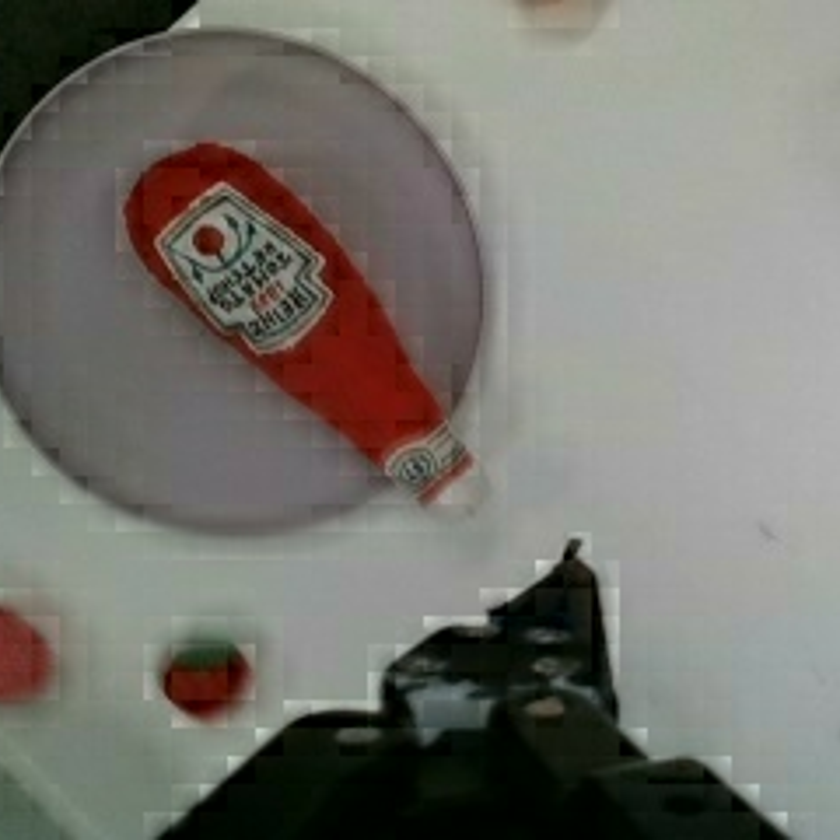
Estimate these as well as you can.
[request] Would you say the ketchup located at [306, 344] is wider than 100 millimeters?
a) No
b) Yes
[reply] a
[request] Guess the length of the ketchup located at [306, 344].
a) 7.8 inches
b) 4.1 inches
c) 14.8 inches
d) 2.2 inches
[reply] a
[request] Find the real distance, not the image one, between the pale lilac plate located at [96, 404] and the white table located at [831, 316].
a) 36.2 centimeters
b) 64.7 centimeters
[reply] a
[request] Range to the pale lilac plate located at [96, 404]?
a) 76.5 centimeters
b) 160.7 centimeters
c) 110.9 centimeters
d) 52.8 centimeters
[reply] d
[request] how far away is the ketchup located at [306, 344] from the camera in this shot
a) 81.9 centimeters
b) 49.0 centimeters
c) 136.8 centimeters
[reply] b
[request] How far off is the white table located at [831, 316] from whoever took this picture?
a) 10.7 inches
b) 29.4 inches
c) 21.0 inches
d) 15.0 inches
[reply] c
